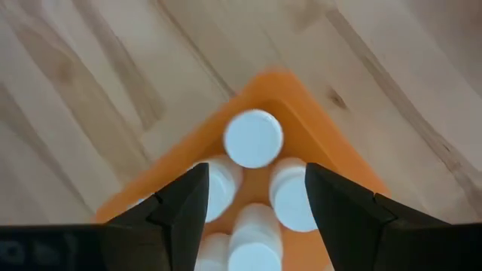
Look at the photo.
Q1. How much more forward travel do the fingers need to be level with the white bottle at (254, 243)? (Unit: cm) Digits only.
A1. 2.7

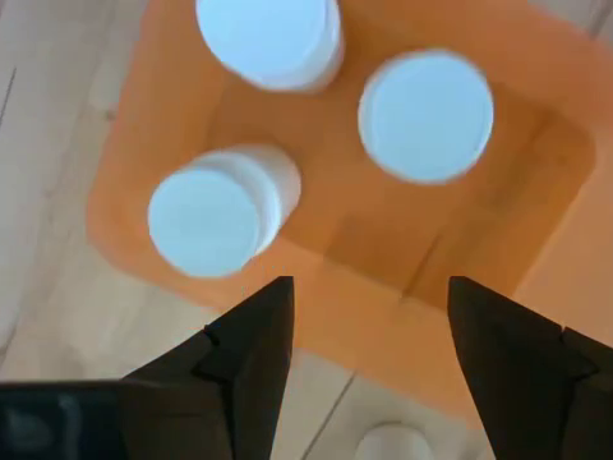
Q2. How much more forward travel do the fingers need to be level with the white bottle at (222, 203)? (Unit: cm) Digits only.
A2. 2.4

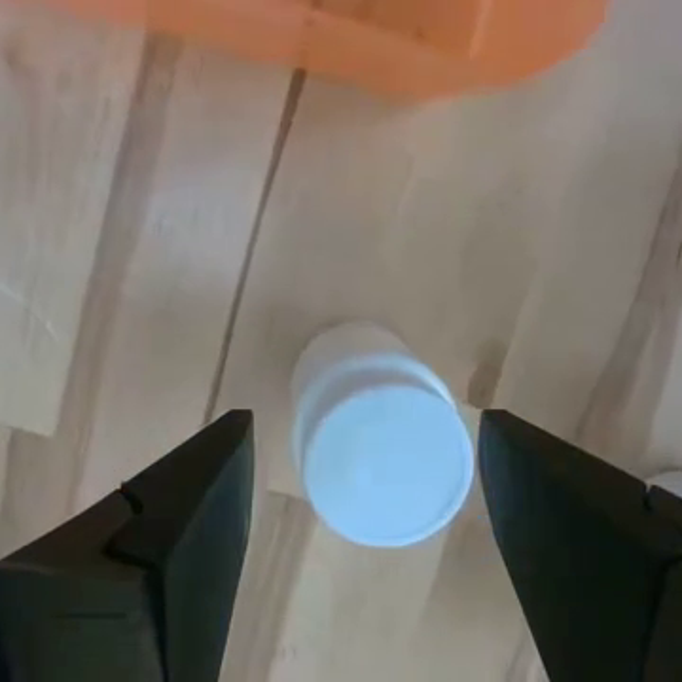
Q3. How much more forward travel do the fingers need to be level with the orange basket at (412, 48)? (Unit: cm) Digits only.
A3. 10.1

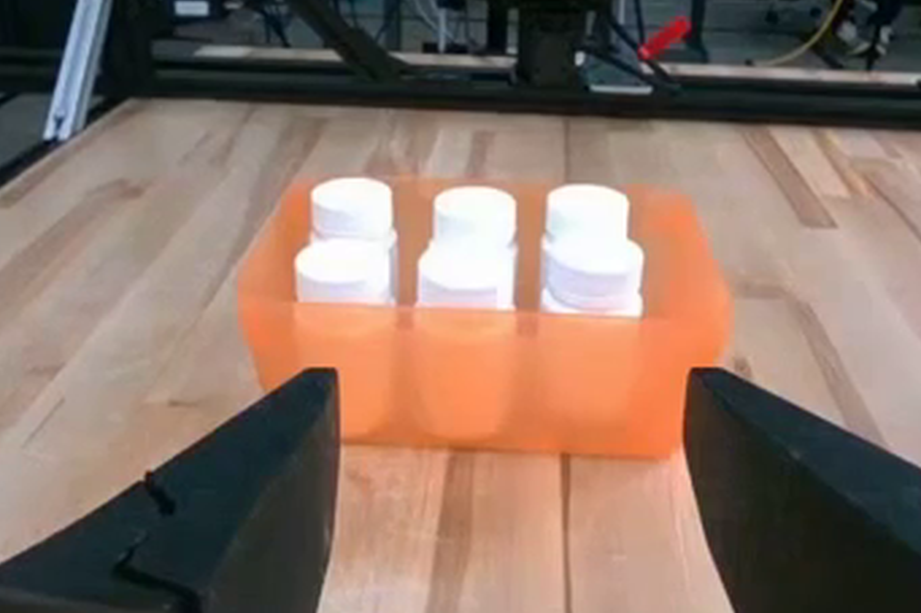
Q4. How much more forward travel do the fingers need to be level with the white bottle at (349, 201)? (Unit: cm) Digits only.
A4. 23.7

